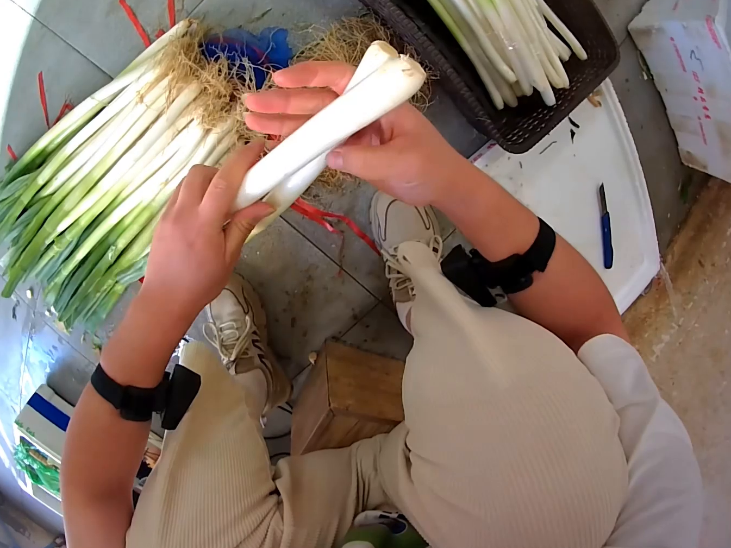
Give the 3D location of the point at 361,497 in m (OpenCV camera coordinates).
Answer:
(0.003, 0.291, 0.367)

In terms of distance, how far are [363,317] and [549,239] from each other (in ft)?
1.384

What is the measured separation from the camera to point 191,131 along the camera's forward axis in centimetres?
39.7

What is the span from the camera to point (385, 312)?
63.9 centimetres

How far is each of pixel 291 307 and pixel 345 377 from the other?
163 millimetres

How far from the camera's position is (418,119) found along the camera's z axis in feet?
0.698

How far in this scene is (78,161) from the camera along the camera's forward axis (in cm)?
36.9

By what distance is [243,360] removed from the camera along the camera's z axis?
1.685 feet

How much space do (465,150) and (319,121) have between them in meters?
0.393

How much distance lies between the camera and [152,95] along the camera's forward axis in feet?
1.120

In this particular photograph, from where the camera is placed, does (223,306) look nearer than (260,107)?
No

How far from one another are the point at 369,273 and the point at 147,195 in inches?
15.97

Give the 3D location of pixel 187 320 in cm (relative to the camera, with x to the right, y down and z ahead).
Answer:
(-15.2, 4.0, 25.7)

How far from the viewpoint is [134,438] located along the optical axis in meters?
0.237

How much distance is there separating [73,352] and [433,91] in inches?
38.35

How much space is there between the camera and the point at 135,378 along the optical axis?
0.762ft

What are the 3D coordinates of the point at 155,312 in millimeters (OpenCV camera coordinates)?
(-172, 32, 236)

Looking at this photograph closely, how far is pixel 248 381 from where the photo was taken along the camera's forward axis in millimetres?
476

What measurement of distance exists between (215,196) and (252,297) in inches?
14.38
